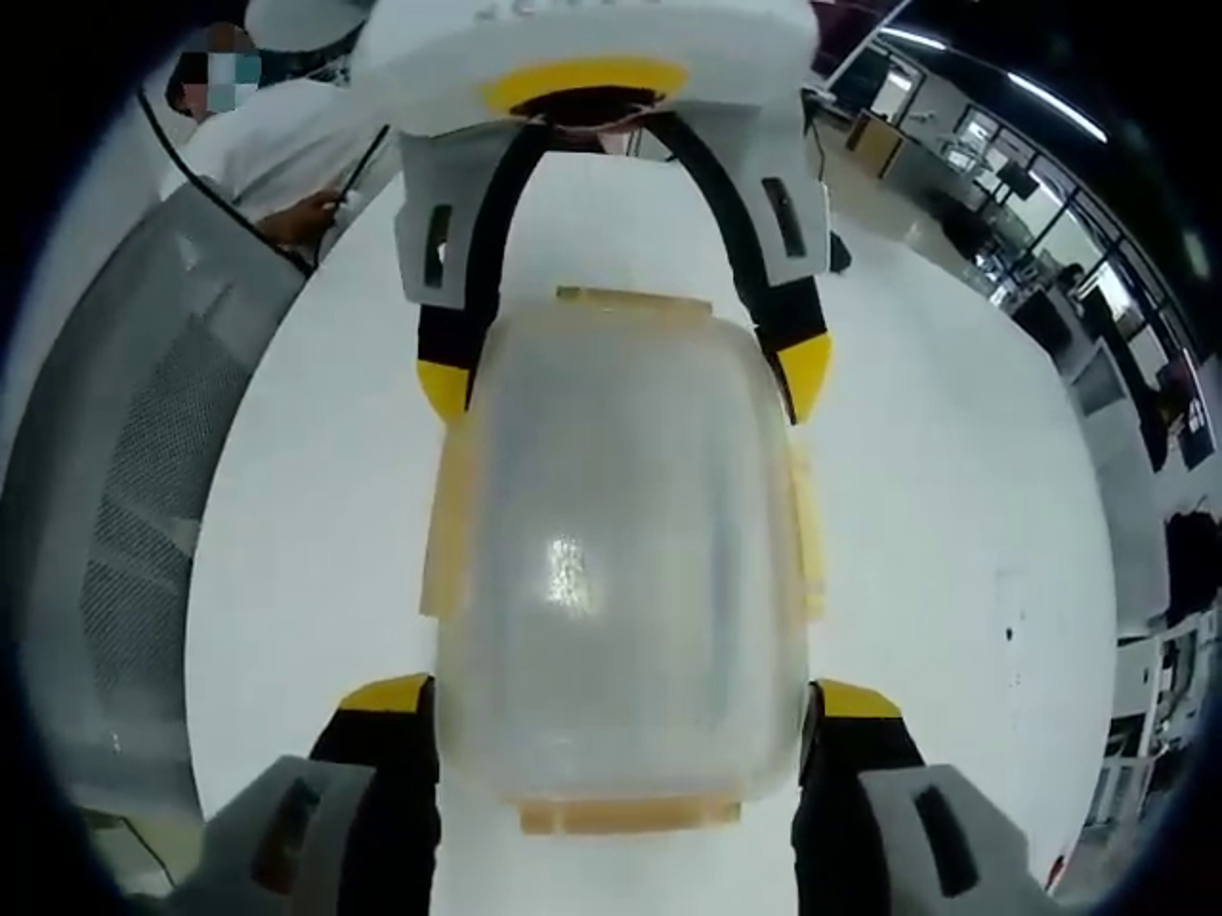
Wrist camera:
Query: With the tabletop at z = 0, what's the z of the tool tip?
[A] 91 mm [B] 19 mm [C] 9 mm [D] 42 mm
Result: [D]
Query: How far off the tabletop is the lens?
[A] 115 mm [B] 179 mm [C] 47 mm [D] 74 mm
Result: [B]
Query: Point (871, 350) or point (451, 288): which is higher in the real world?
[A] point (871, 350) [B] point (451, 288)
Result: [B]
